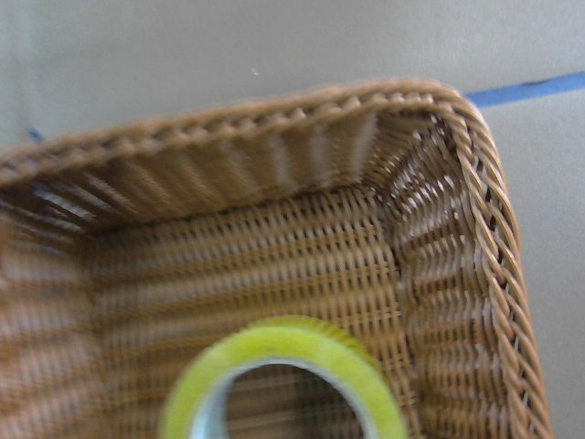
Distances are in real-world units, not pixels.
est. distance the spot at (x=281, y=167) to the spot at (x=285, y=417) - 13.5 cm
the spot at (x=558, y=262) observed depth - 23.9 cm
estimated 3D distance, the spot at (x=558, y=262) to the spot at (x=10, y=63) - 35.5 cm
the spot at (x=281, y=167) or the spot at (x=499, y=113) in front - The spot at (x=281, y=167)
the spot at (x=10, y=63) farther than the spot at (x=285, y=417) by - 3.8 cm
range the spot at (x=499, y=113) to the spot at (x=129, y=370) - 25.9 cm
